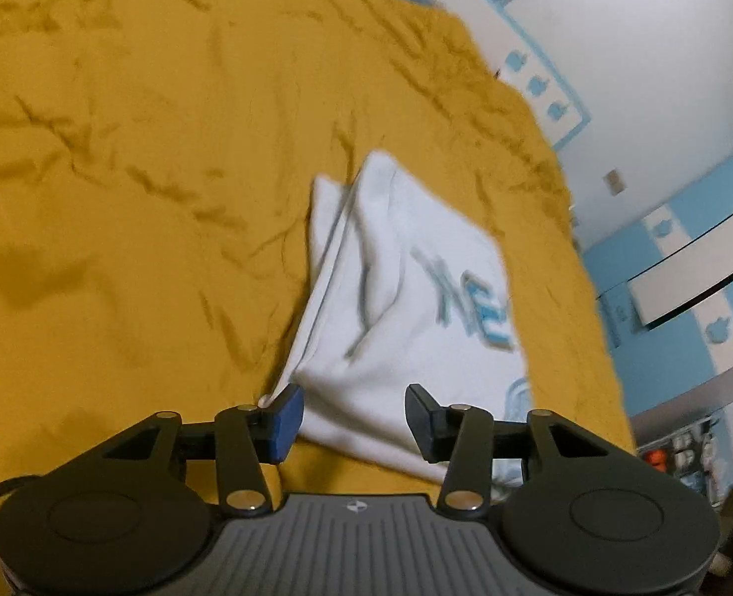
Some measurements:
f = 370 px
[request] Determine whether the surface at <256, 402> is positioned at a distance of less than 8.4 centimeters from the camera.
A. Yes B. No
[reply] B
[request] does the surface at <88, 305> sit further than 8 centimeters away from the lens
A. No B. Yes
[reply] B
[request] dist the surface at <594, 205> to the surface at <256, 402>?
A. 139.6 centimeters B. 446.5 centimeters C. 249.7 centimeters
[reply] C
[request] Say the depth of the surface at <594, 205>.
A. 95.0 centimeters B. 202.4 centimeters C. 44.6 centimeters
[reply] B
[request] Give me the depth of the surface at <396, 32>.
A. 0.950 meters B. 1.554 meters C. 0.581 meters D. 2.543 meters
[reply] A
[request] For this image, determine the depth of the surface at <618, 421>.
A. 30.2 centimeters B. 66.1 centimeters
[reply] B
